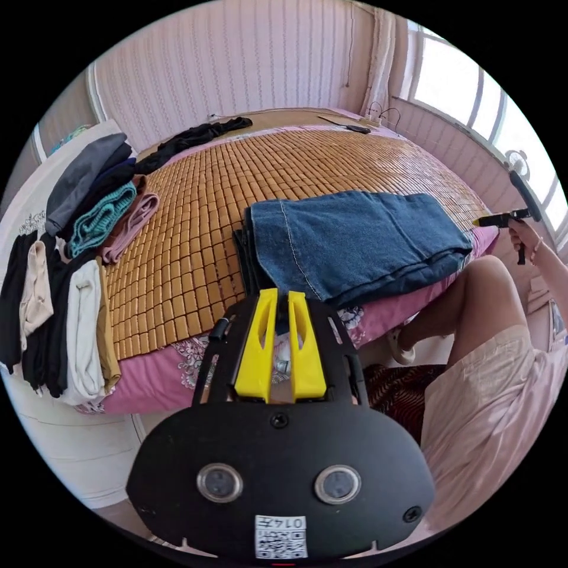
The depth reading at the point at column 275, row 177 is 483mm.
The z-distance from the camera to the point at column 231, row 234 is 372mm.
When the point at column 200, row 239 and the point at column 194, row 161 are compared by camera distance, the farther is the point at column 194, row 161.
